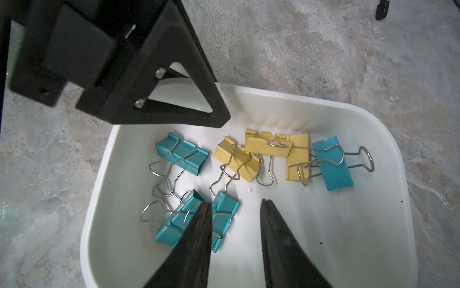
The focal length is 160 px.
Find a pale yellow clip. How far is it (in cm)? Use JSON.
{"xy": [261, 143], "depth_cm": 17.9}
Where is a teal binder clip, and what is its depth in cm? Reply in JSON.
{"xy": [181, 152], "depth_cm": 18.0}
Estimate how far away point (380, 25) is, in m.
0.278
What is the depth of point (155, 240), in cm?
15.7
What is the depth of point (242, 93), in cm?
13.9
